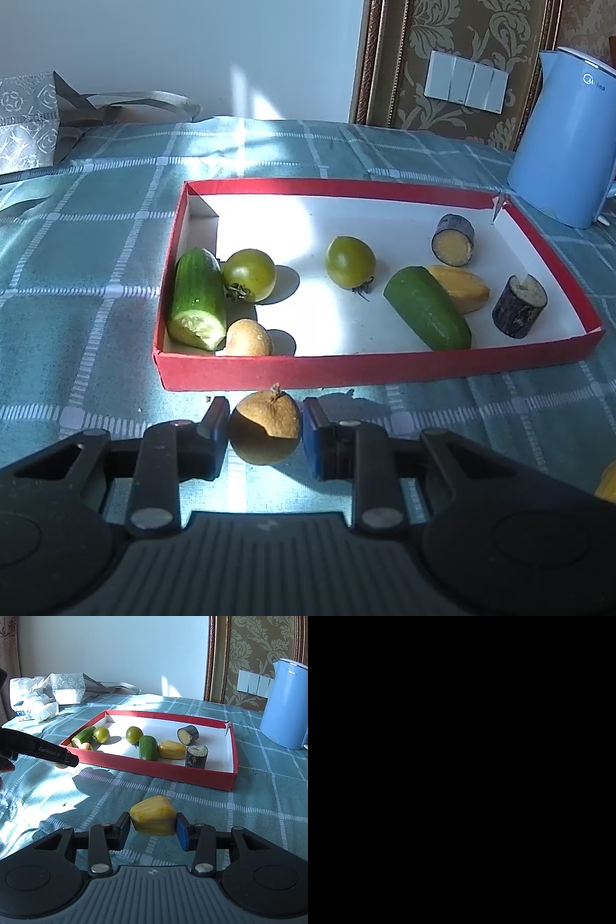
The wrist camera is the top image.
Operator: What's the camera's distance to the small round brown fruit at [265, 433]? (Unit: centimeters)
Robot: 13.3 centimeters.
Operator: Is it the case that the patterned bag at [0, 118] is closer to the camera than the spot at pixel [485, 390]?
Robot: No.
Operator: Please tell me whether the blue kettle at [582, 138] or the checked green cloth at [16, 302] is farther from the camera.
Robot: The blue kettle.
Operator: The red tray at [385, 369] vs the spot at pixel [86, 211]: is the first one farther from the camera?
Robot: No.
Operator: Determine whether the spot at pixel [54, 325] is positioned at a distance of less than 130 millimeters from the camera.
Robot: No.
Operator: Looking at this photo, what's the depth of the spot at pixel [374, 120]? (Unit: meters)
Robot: 0.628 meters.
